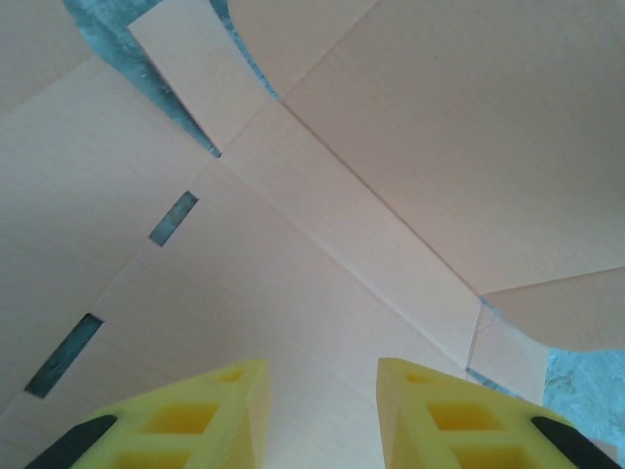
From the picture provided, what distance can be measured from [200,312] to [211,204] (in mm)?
35

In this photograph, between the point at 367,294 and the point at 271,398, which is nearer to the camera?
the point at 271,398

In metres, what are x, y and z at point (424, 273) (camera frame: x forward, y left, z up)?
(0.182, -0.051, -0.018)

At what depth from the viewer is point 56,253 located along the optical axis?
9.8 cm

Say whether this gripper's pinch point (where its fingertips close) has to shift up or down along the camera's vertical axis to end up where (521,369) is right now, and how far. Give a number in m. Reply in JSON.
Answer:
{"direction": "down", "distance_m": 0.040}

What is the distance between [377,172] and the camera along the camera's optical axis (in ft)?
0.541

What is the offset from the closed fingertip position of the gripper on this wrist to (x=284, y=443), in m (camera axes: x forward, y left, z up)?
(0.029, 0.012, -0.032)

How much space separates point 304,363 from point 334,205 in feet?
0.207

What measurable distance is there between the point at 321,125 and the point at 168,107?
2.38 inches

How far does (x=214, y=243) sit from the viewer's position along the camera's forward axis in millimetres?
124

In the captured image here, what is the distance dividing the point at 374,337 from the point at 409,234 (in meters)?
0.054

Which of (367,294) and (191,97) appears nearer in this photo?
(191,97)

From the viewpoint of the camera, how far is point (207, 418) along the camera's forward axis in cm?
7.1

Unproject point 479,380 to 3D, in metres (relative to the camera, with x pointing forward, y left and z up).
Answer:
(0.188, -0.080, -0.072)

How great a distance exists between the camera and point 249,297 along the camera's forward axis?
127 mm

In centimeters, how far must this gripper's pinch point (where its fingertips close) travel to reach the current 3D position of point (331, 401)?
4.9

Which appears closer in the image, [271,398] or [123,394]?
[123,394]

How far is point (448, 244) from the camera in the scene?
0.597ft

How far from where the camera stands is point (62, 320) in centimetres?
9.5

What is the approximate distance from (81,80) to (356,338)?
0.413 feet

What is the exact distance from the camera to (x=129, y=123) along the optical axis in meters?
0.116

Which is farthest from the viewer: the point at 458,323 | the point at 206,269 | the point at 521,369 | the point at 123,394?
the point at 521,369

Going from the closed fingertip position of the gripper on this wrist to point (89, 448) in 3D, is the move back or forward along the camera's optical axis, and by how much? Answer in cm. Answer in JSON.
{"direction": "back", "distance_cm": 3.8}

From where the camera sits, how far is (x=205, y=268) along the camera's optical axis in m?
0.120

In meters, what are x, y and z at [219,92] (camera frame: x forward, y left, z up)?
(0.138, 0.035, 0.052)

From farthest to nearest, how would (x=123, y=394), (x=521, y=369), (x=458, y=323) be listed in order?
(x=521, y=369) → (x=458, y=323) → (x=123, y=394)

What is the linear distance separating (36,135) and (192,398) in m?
0.083
